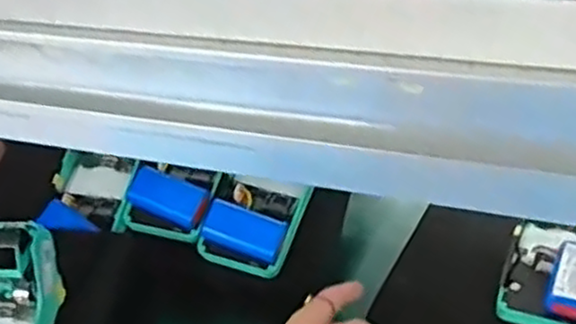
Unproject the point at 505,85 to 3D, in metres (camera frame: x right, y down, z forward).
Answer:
(0.049, -0.017, 0.166)

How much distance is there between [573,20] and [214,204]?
0.461 metres

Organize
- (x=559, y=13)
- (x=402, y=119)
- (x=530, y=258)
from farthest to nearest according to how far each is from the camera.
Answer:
(x=530, y=258) > (x=402, y=119) > (x=559, y=13)

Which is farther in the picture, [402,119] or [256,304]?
[256,304]

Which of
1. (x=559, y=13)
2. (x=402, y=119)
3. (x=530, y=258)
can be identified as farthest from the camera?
(x=530, y=258)

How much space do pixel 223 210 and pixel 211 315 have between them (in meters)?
0.090

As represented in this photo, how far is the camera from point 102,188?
26.20 inches

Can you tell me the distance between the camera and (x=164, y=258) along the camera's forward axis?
56.7cm

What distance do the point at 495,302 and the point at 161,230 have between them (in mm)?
288

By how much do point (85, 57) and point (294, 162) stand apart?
0.065m

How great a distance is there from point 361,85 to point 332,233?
46.0 centimetres

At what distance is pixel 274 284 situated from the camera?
2.022ft

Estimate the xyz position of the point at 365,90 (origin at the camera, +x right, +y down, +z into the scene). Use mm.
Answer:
(19, -17, 178)

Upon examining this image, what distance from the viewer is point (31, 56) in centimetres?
21.0

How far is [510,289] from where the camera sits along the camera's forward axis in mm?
569

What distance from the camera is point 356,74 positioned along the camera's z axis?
17.5cm

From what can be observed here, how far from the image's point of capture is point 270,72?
0.601ft

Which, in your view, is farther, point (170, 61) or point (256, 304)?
point (256, 304)

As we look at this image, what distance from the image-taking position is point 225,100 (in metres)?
0.197

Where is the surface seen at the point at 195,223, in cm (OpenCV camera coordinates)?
(-7.9, 5.2, 59.7)

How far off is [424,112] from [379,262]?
0.503m

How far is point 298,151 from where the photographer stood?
201 mm
